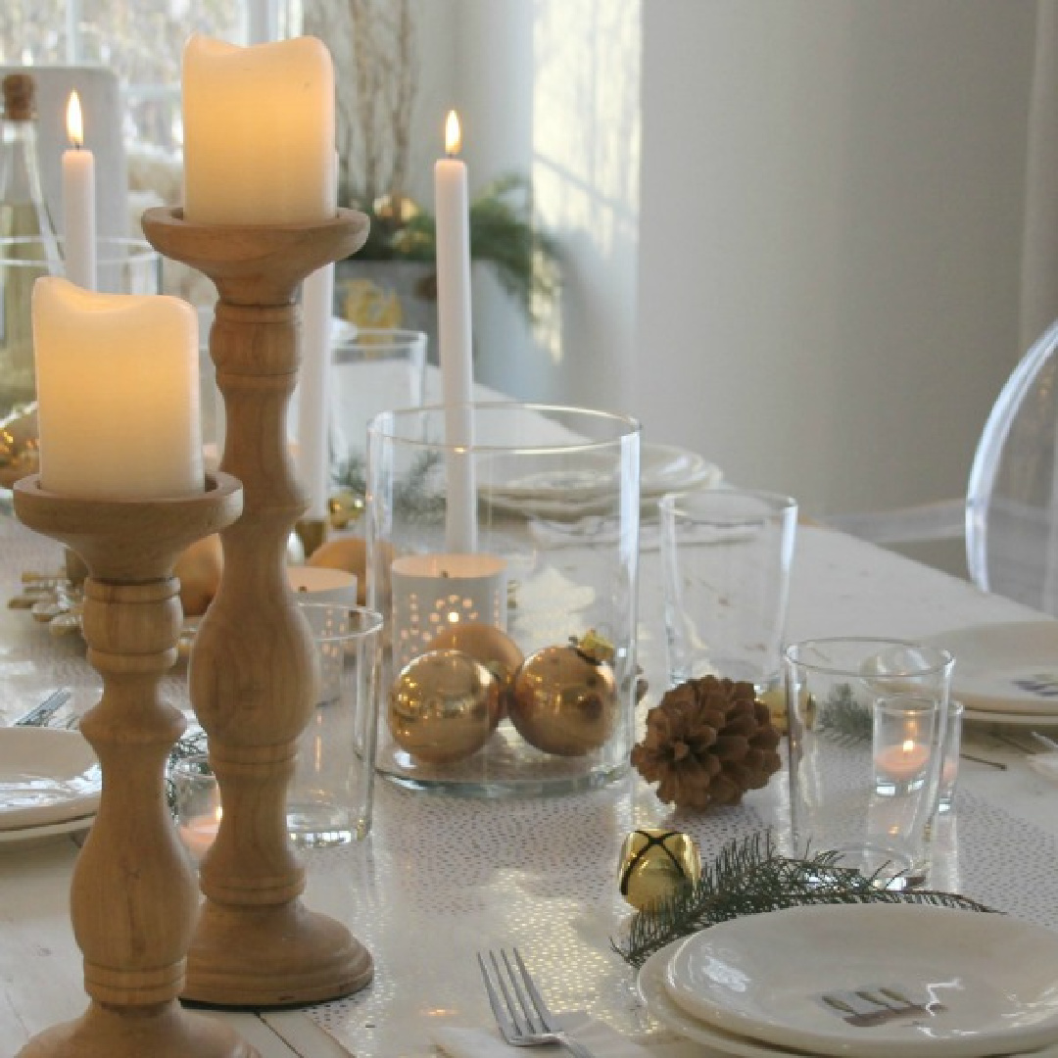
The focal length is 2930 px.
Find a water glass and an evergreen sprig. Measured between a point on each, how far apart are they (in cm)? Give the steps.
Water glass: pixel (867, 752), depth ≈ 157.4 cm
Evergreen sprig: pixel (759, 891), depth ≈ 152.2 cm
Offset across the image ≈ 9.2 cm
Depth offset = 157.4 - 152.2 = 5.2 cm
Straight-line distance = √(offset across the image² + depth offset²) = √(9.2² + 5.2²) = 10.6 cm
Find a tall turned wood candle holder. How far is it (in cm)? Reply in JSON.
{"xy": [257, 626], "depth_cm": 142.5}
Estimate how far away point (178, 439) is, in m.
1.268
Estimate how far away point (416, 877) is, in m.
1.610
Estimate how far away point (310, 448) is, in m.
2.093
